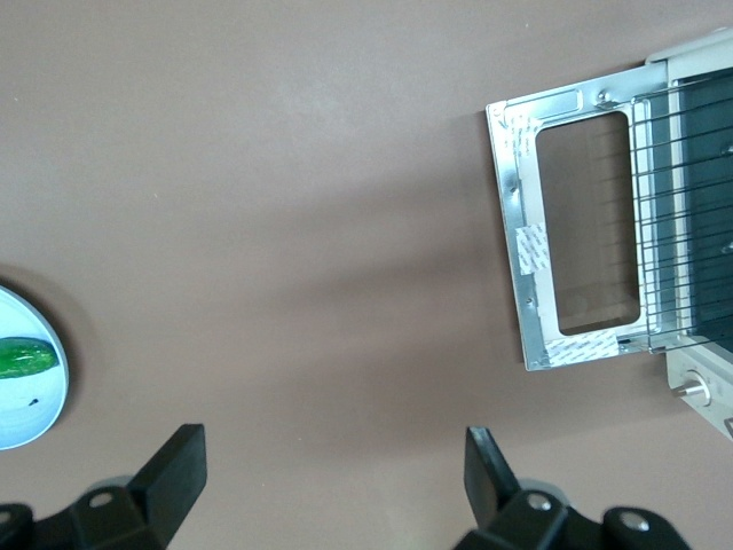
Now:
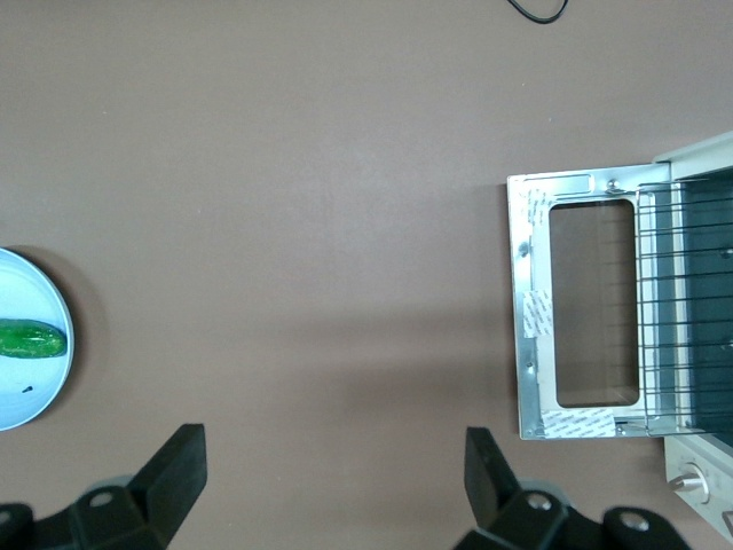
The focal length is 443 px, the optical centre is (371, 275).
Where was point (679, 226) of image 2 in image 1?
[678, 132]
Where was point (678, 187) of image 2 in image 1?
[676, 89]
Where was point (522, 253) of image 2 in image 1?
[511, 189]
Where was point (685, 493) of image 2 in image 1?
[687, 397]
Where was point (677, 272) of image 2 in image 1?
[676, 184]
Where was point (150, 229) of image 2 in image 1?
[108, 224]
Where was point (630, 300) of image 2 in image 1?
[627, 217]
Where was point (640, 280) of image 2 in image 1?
[638, 198]
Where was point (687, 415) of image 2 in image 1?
[688, 324]
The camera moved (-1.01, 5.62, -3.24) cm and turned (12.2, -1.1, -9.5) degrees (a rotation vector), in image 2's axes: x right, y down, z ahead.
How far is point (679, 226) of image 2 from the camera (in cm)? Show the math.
Same point in image 1: (678, 132)
Lens distortion: small
With the camera's turn undone = (678, 132) rotated by (-12.2, 1.1, 9.5) degrees = (692, 281)
Disparity in y = 281 - 226 = 55 px
Pixels from centre = 281 - 275 = 6 px
Depth = (focal length · move down - pixels from centre · move ahead) / disparity = (443 · 5.62 - 6 · (-3.24)) / 55 = (2489.66 - (-19.44)) / 55 = 2509.1 / 55 = 45.6 cm
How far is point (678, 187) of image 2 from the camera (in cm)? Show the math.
Same point in image 1: (676, 89)
Lens distortion: small
With the camera's turn undone = (676, 89) rotated by (-12.2, 1.1, 9.5) degrees = (691, 240)
Disparity in y = 240 - 187 = 53 px
Pixels from centre = 240 - 275 = -35 px
Depth = (focal length · move down - pixels from centre · move ahead) / disparity = (443 · 5.62 - (-35) · (-3.24)) / 53 = (2489.66 - 113.4) / 53 = 2376.26 / 53 = 44.8 cm
